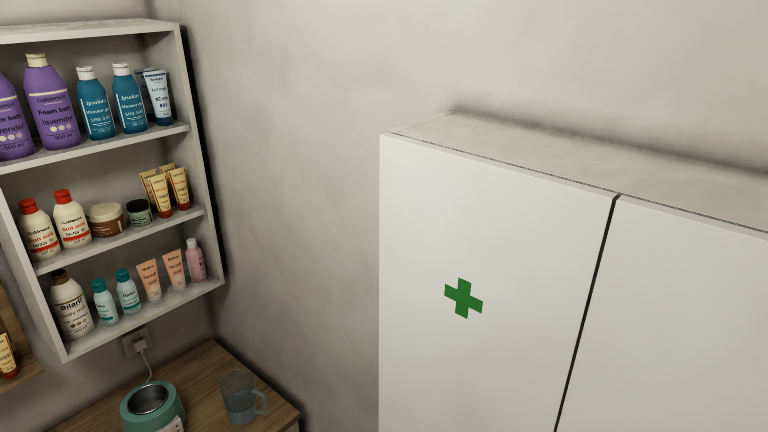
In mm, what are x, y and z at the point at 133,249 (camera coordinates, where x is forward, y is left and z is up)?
(1452, 771, -103)

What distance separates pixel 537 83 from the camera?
657 millimetres

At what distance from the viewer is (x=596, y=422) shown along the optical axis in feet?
1.870

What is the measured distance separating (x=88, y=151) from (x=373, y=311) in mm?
767

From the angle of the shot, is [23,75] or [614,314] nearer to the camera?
[614,314]

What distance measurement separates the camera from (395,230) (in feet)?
2.253

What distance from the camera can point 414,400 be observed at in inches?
31.55

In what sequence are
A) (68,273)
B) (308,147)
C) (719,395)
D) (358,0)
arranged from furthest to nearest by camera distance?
(68,273) → (308,147) → (358,0) → (719,395)

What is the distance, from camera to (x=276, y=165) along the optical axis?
1.149 m

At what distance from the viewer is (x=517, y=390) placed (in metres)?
0.637

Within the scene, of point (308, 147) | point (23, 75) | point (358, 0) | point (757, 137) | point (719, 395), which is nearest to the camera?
point (719, 395)

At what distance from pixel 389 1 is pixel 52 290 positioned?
108.4 cm

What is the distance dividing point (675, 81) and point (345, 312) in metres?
0.858

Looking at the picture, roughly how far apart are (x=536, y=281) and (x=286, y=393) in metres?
1.248

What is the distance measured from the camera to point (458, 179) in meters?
0.580

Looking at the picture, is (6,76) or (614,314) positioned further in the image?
(6,76)

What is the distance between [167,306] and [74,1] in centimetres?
83.4

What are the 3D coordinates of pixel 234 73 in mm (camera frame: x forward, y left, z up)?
(1132, 359, 342)

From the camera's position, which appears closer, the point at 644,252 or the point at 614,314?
the point at 644,252

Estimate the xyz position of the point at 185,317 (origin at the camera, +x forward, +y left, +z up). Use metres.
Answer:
(1.687, 0.710, -0.363)

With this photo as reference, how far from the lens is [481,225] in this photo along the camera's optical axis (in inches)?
22.90

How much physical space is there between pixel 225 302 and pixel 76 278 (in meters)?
0.460

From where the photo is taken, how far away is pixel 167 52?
1.217 m
